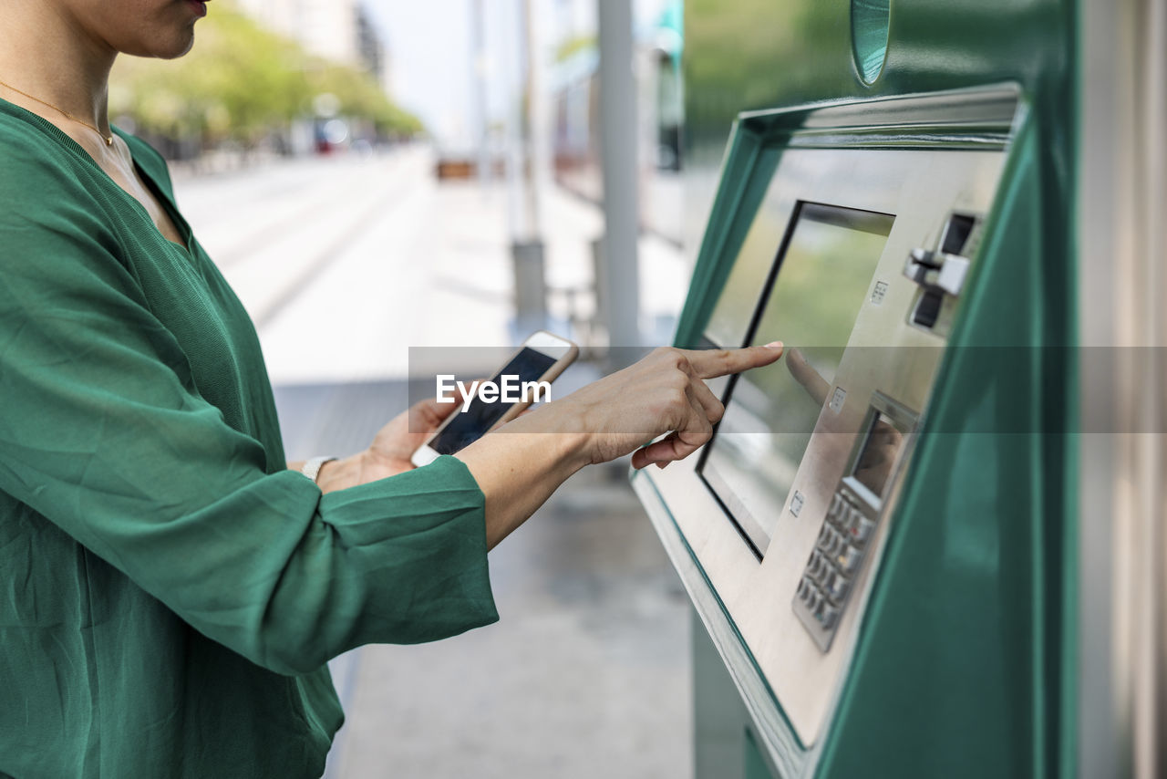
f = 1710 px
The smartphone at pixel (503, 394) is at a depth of 114.0 cm.
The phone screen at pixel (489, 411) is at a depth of 114.1 cm.
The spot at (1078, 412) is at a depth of 79.1 cm.
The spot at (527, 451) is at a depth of 92.3 cm.
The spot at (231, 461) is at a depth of 86.0 cm.
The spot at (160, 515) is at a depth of 83.8 cm.
